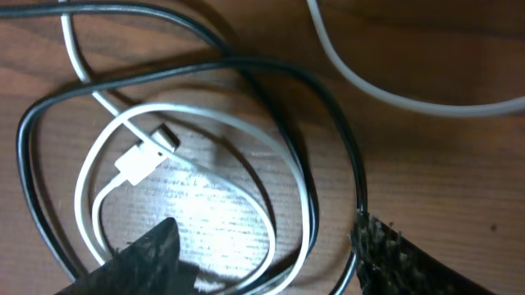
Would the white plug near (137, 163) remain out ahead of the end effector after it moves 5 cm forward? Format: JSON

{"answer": false}

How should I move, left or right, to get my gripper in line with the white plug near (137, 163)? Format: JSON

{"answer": "left"}

